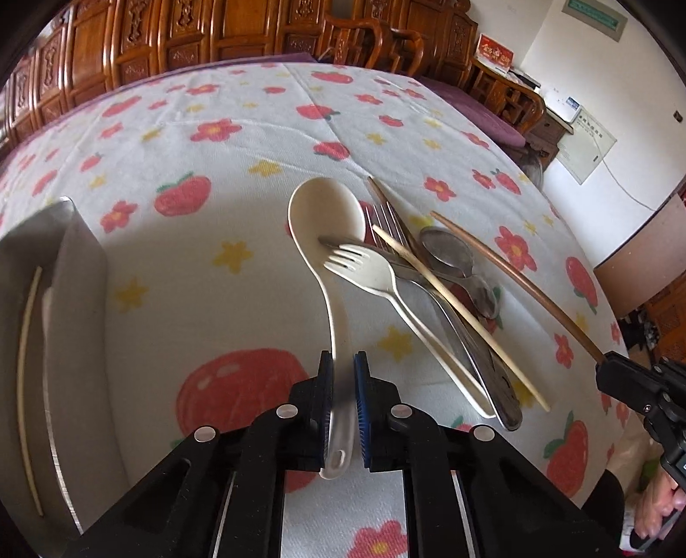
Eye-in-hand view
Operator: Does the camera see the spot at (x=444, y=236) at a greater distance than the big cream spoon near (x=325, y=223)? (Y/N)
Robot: Y
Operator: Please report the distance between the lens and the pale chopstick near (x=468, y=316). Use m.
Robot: 0.157
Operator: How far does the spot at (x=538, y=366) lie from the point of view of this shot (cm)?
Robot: 16.2
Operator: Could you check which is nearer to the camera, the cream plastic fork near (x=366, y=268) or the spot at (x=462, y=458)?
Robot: spot at (x=462, y=458)
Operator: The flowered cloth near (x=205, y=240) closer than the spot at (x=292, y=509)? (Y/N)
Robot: N
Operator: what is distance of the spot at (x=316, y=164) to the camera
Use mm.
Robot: 222
